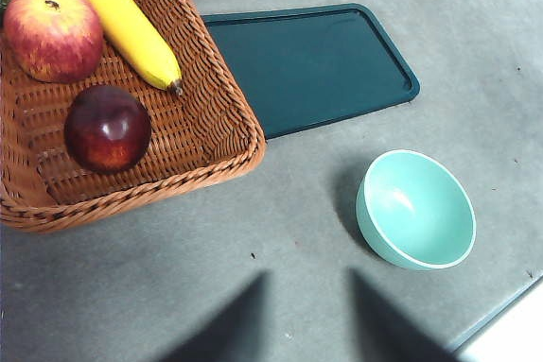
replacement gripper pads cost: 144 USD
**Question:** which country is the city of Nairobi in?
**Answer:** Nairobi is in Kenya.

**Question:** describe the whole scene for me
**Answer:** A grey surface is seen from above, with a brown wicker basket holding fruit at the upper left. A dark green tray lies beside it and an empty mint bowl sits on the right. Two blurry dark gripper fingers poke in at the bottom edge.

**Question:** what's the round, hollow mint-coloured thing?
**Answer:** a bowl

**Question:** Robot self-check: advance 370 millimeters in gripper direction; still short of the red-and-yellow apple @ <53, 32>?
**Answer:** No

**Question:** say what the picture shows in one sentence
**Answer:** A wicker basket of fruit, a dark flat tray and a light green bowl sit on a grey surface.

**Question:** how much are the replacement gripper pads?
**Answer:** 144 USD

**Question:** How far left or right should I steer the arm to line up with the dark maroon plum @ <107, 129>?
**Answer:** 145 millimeters to the left

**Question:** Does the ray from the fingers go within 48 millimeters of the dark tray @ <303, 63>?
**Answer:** Yes

